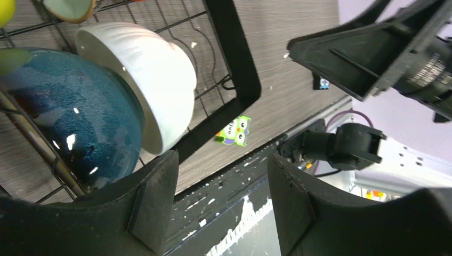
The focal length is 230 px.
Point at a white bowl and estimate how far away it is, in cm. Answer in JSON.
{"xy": [118, 45], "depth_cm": 14.3}
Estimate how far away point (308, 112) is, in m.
0.55
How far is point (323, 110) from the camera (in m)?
0.60
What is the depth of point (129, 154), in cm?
15.5
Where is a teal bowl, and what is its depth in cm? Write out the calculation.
Pixel: (77, 101)
Edge pixels: (40, 132), (113, 71)
Size in the image = √((113 - 40)² + (132 - 71)²) = 95 px
Real size ≈ 5.3 cm
Distance = focal length · real size / size in the image = 230 · 5.3 / 95 = 12.8 cm
